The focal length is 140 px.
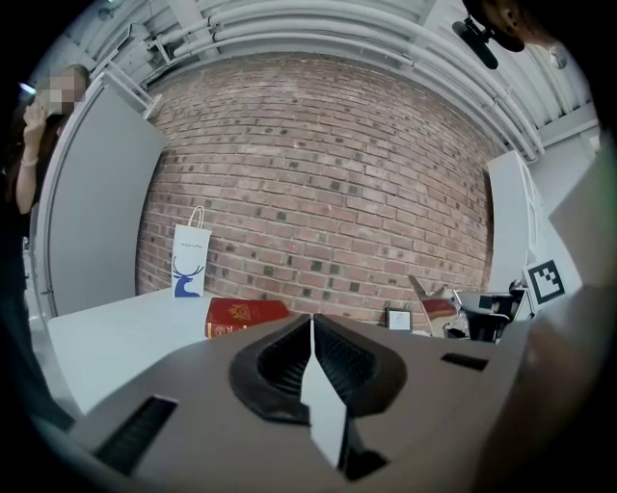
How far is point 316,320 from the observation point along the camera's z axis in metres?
0.100

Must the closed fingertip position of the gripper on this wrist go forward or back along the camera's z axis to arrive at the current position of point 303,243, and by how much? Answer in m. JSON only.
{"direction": "forward", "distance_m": 0.474}

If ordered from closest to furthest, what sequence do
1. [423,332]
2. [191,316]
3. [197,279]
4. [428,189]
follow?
[191,316] → [197,279] → [423,332] → [428,189]

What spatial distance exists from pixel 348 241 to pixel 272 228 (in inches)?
12.44

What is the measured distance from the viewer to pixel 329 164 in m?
0.586

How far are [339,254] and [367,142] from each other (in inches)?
22.14

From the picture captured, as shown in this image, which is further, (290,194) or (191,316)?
(290,194)

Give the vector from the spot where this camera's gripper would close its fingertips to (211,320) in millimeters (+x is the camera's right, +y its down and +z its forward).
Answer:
(-269, 147, 214)

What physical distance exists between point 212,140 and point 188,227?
51.0cm

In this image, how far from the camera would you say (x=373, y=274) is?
0.587 metres

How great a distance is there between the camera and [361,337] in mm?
71

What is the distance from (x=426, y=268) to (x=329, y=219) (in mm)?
534

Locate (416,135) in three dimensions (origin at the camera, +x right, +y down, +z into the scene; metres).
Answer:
(0.615, -0.632, 0.594)

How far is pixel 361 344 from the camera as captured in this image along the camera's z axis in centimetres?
6.4

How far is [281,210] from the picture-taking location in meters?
0.584

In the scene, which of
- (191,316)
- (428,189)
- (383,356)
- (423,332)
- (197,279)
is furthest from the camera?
(428,189)

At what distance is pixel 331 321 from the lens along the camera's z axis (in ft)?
0.314

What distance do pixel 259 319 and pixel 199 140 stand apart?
939 millimetres

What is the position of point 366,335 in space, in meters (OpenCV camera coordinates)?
(0.033, 0.052, 0.073)

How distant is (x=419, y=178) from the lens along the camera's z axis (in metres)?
0.592

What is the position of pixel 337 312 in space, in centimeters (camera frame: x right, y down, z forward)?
(12.4, 28.5, 58.3)

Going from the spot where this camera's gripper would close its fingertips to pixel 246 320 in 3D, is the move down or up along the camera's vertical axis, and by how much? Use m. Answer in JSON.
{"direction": "down", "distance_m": 0.165}

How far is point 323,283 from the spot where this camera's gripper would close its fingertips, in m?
0.487

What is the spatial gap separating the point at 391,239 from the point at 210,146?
99.3 centimetres

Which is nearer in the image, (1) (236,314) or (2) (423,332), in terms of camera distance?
(1) (236,314)

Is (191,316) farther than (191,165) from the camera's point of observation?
No

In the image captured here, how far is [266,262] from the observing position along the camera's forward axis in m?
0.582
